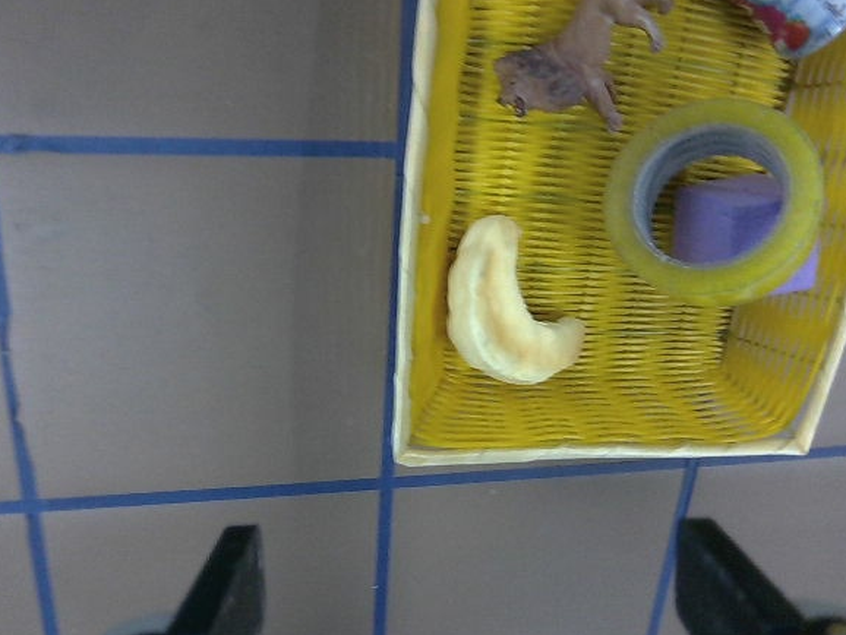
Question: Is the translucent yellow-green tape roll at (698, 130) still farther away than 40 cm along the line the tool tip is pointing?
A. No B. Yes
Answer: A

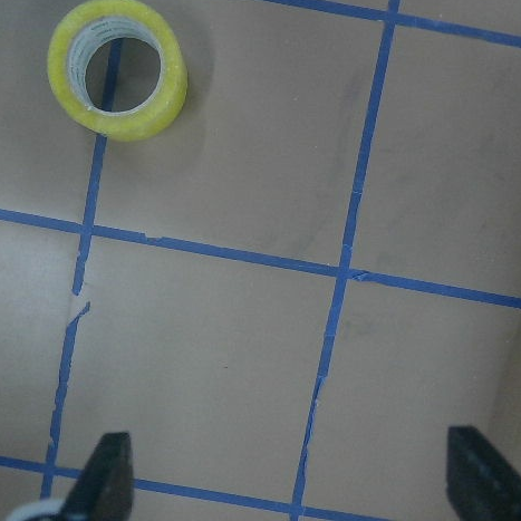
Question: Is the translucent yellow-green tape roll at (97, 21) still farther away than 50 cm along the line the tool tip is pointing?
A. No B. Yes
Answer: A

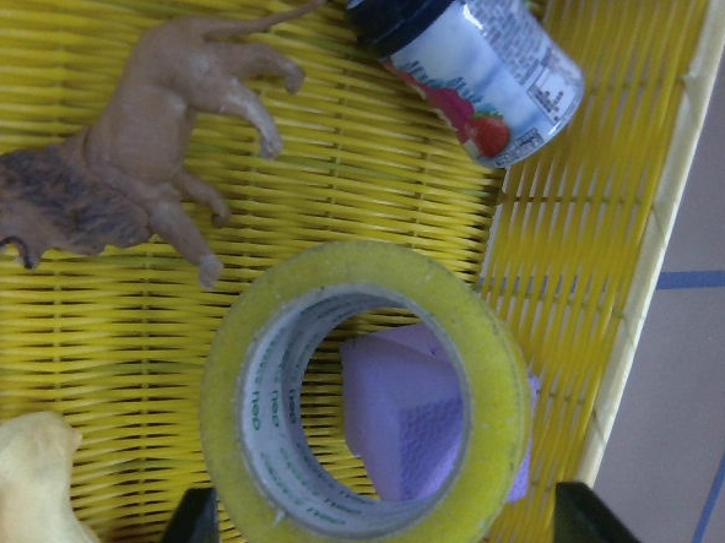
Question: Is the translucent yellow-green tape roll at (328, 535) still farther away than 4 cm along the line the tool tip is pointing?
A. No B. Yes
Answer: A

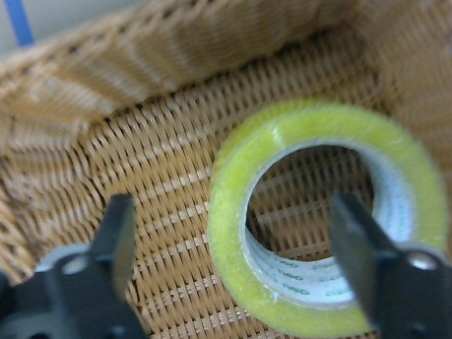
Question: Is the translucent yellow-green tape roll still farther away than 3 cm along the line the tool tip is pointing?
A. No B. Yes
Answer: B

